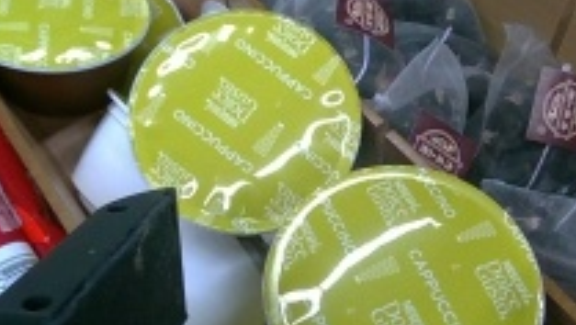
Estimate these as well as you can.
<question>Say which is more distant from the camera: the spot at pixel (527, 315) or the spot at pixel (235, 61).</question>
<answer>The spot at pixel (235, 61) is more distant.</answer>
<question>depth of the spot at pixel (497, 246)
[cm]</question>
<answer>Looks like 11.5 centimeters.</answer>
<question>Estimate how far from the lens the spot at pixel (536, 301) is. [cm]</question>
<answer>10.8 centimeters or so.</answer>
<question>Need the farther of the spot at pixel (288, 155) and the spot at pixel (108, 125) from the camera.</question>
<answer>I'd go with the spot at pixel (108, 125).</answer>
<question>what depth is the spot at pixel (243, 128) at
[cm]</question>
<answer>14.1 centimeters, roughly.</answer>
